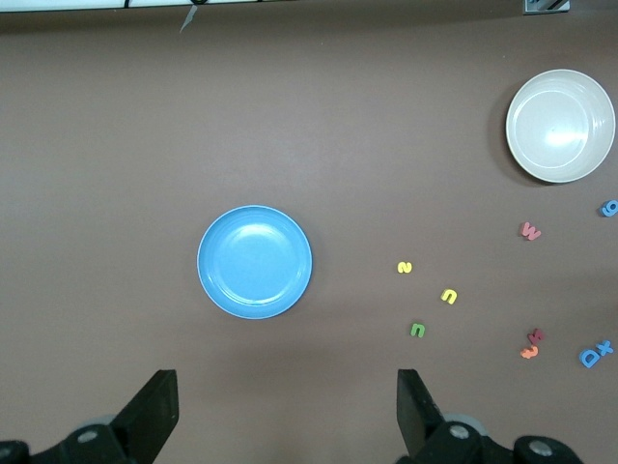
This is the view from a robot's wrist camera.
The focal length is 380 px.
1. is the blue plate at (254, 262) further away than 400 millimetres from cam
yes
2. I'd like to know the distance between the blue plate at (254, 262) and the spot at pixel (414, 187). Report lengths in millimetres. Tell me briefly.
My estimate is 318 millimetres.
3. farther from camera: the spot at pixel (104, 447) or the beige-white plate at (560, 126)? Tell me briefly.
The beige-white plate at (560, 126), I'd say.
